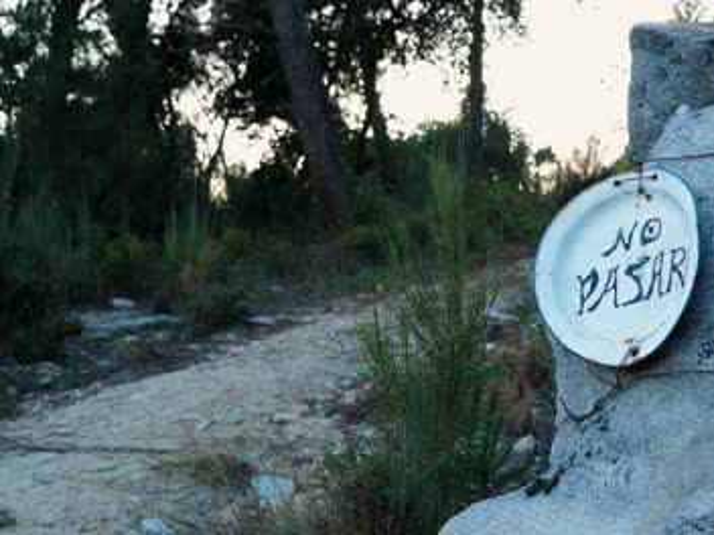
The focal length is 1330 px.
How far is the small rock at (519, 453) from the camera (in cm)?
505.9
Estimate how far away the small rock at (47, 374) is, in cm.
704.9
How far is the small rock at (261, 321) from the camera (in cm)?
811.7
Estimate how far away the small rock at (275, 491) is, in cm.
473.0
